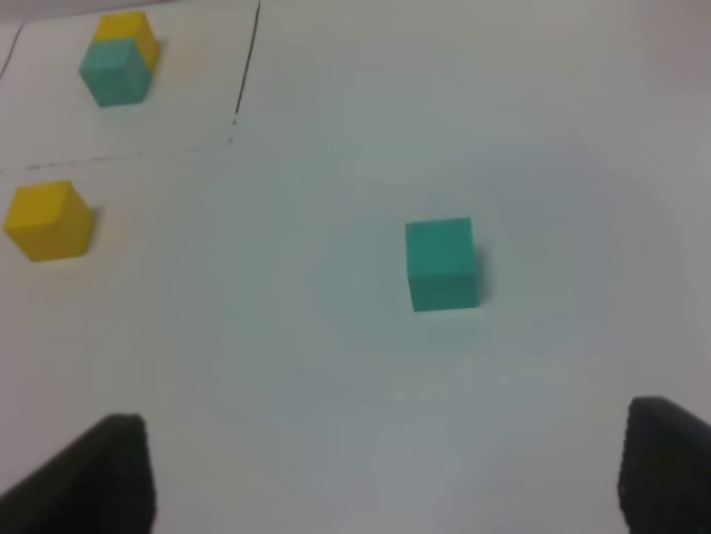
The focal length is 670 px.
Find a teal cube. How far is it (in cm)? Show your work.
Location: (442, 273)
Opposite edges: (438, 221), (445, 308)
Size in pixels = √((445 − 438)² + (308 − 221)²) = 87 px
Real size ≈ 5.4 cm
Depth = focal length × real size / size in pixels = 670 × 5.4 / 87 = 41.6 cm
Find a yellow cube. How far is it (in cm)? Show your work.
Location: (48, 221)
Opposite edges: (42, 183), (53, 259)
Size in pixels = √((53 − 42)² + (259 − 183)²) = 77 px
Real size ≈ 5.4 cm
Depth = focal length × real size / size in pixels = 670 × 5.4 / 77 = 47.0 cm
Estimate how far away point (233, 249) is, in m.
0.472
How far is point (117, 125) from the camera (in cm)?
57.4
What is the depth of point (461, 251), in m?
0.394
